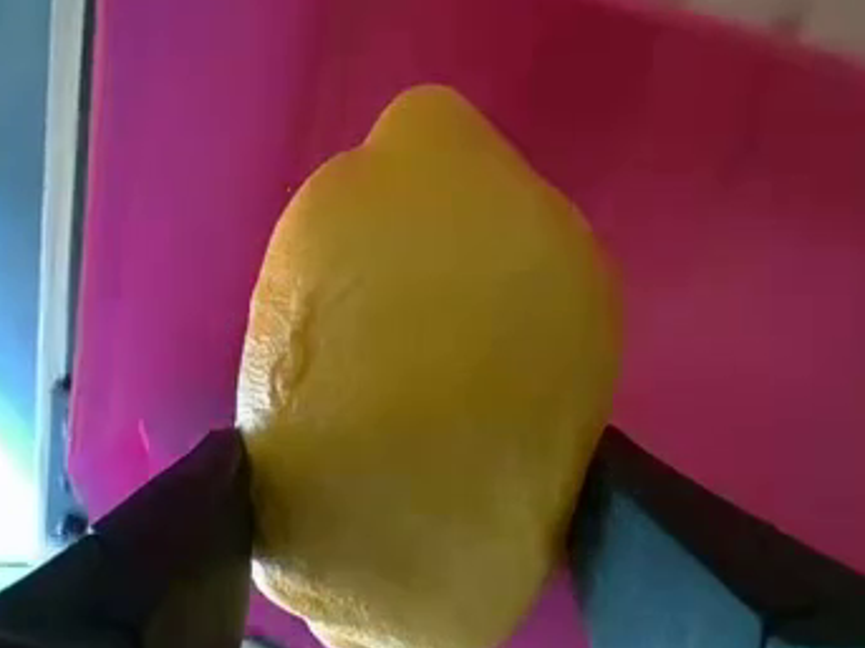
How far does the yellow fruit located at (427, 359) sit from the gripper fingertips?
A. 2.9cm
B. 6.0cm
A

